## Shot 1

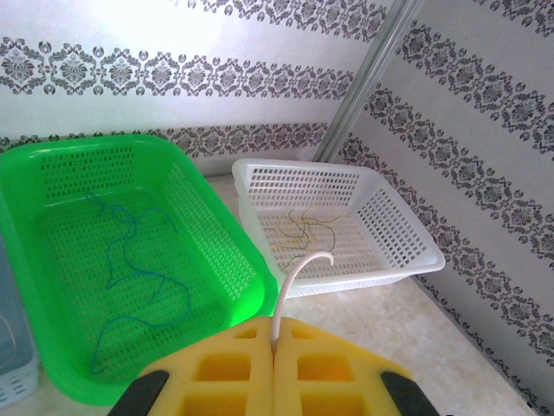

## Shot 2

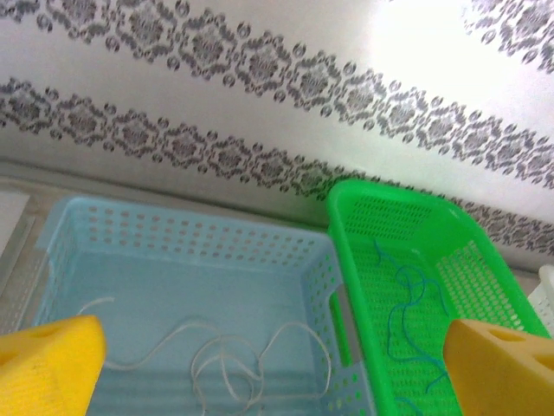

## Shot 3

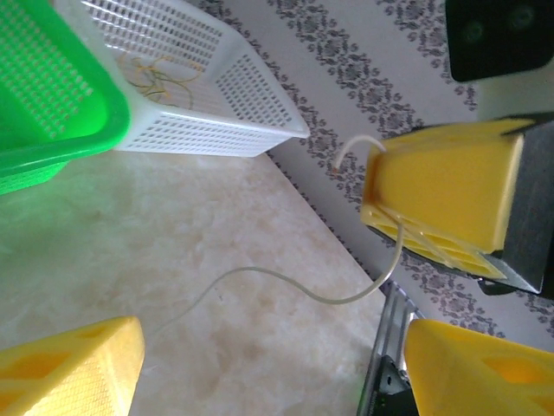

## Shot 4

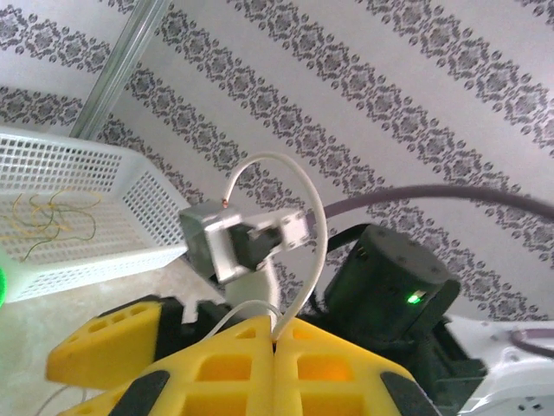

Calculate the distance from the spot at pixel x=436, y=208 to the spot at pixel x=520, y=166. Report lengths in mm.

147 mm

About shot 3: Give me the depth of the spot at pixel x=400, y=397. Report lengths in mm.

418 mm

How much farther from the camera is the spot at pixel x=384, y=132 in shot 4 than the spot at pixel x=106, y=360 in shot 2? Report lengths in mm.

304 mm

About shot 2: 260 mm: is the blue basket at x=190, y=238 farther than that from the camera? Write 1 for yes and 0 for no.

1

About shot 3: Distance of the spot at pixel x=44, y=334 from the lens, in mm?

245 mm

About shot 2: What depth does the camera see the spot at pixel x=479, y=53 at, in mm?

359 mm

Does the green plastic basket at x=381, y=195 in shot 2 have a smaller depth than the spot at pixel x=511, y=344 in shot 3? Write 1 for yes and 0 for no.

0

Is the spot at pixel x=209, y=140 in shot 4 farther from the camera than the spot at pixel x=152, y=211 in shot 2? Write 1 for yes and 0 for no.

1

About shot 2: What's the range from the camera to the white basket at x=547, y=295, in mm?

453 mm

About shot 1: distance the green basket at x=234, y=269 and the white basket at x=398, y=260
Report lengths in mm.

346 mm

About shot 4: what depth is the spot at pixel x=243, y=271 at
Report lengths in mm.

192 mm

